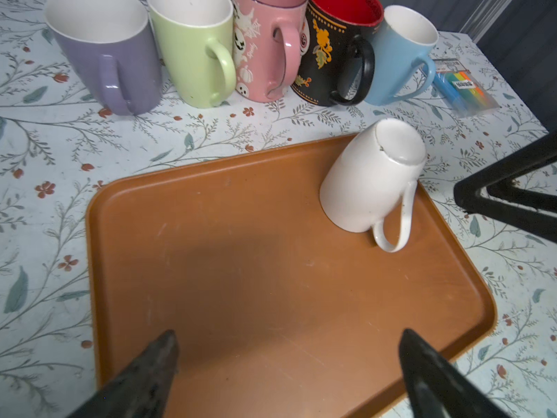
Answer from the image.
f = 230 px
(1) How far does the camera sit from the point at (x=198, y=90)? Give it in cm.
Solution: 28.8
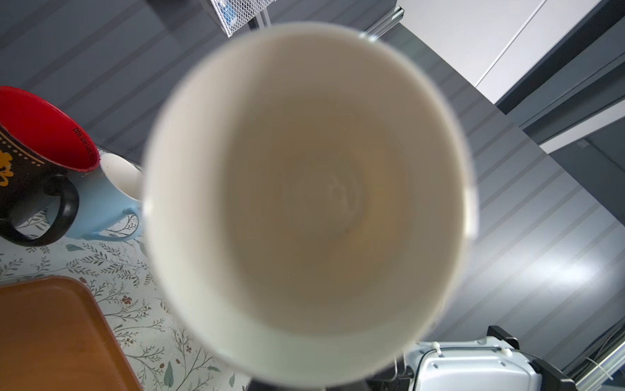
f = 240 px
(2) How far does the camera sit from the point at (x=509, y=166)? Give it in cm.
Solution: 70.0
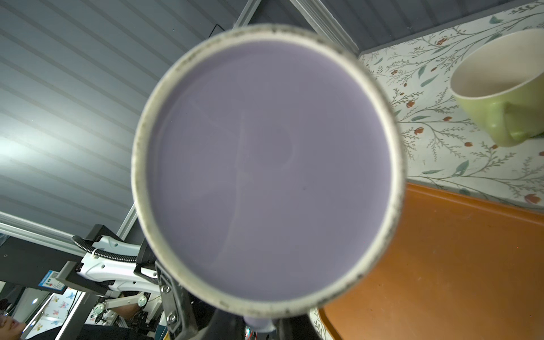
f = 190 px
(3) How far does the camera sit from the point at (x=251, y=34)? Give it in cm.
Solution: 4.7
